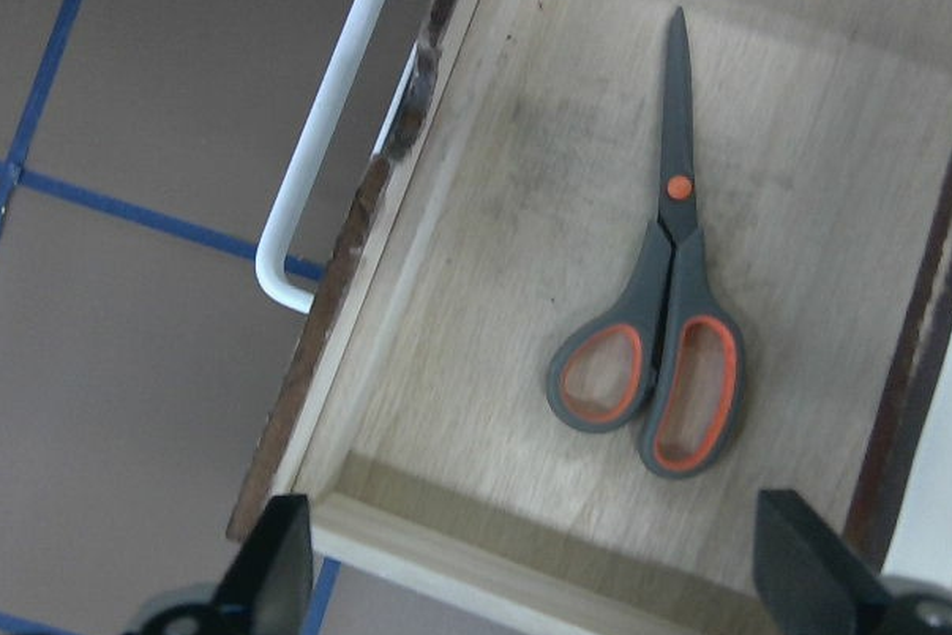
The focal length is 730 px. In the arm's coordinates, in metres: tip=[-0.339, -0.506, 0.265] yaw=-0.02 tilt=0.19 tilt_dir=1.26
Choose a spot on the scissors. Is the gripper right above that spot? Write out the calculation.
Scissors: pixel (613, 365)
Where the gripper would land: (485, 468)
Gap right in the picture ≈ 0.053 m
Gap up in the picture ≈ 0.041 m
Picture right, in the arm's axes = (cos(yaw), sin(yaw)) = (cos(-0.02), sin(-0.02)) = (1.000, -0.020)
Picture up, in the arm's axes = (-sin(yaw), cos(yaw)) = (0.020, 1.000)
Move = gap right × picture right + gap up × picture up = 0.053 × (1.000, -0.020) + 0.041 × (0.020, 1.000) = (0.054, 0.040) m
Goal = tip + move = (-0.339, -0.506) + (0.054, 0.040) = (-0.285, -0.466) m
Distance to move = √(0.054² + 0.040²) = 0.067 m
Lined up (within 0.02 m)? 0.067 ≥ 0.02, so no
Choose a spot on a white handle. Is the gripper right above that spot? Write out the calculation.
White handle: pixel (311, 157)
Where the gripper would land: (485, 468)
Gap right in the picture ≈ -0.067 m
Gap up in the picture ≈ 0.123 m
Picture right, in the arm's axes = (cos(yaw), sin(yaw)) = (cos(-0.02), sin(-0.02)) = (1.000, -0.020)
Picture up, in the arm's axes = (-sin(yaw), cos(yaw)) = (0.020, 1.000)
Move = gap right × picture right + gap up × picture up = -0.067 × (1.000, -0.020) + 0.123 × (0.020, 1.000) = (-0.065, 0.124) m
Goal = tip + move = (-0.339, -0.506) + (-0.065, 0.124) = (-0.404, -0.382) m
Distance to move = √((-0.065)² + 0.124²) = 0.140 m
Lined up (within 0.02 m)? 0.140 ≥ 0.02, so no
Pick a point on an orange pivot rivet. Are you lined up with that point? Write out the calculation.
Orange pivot rivet: pixel (679, 187)
Where the gripper would land: (485, 468)
Gap right in the picture ≈ 0.081 m
Gap up in the picture ≈ 0.114 m
Picture right, in the arm's axes = (cos(yaw), sin(yaw)) = (cos(-0.02), sin(-0.02)) = (1.000, -0.020)
Picture up, in the arm's axes = (-sin(yaw), cos(yaw)) = (0.020, 1.000)
Move = gap right × picture right + gap up × picture up = 0.081 × (1.000, -0.020) + 0.114 × (0.020, 1.000) = (0.083, 0.112) m
Goal = tip + move = (-0.339, -0.506) + (0.083, 0.112) = (-0.256, -0.394) m
Distance to move = √(0.083² + 0.112²) = 0.139 m
Lined up (within 0.02 m)? 0.139 ≥ 0.02, so no
